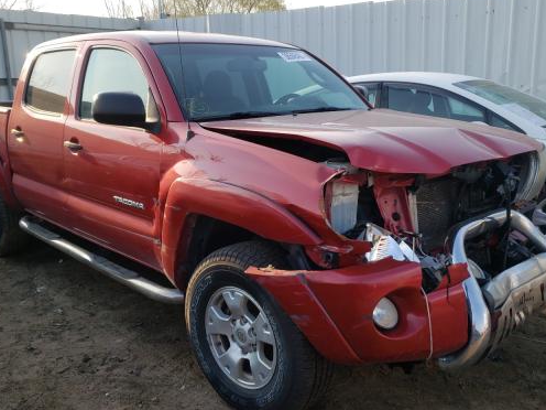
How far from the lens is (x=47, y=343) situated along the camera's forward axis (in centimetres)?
375

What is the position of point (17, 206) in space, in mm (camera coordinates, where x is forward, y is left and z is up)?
(5032, 2232, -14)

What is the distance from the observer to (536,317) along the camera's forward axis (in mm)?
3971

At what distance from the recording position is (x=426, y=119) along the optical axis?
3.46m

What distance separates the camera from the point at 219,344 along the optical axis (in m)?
2.95

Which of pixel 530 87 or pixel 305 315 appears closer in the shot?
pixel 305 315

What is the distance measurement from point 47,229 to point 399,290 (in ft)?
11.0

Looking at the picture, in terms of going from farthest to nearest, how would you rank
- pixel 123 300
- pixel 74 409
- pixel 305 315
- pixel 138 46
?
pixel 123 300, pixel 138 46, pixel 74 409, pixel 305 315

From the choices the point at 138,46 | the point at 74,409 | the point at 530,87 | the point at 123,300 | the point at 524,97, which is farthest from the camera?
the point at 530,87

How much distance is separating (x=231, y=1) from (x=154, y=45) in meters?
23.0

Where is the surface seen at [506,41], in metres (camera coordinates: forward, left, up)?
(7.71, -3.14, 2.19)

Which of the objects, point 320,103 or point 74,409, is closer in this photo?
point 74,409

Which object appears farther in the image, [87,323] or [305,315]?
[87,323]

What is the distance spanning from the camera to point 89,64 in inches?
159

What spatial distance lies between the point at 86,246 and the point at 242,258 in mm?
2618

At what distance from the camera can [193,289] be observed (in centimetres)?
295

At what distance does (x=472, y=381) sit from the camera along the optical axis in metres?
3.18

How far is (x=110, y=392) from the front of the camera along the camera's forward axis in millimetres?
3131

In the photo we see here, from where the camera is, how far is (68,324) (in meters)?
4.02

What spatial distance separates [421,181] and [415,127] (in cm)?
45

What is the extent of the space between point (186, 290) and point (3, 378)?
3.95ft

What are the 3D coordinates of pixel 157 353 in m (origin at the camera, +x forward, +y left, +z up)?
(3.56, 0.71, -0.91)

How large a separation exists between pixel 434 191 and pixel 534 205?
90 centimetres
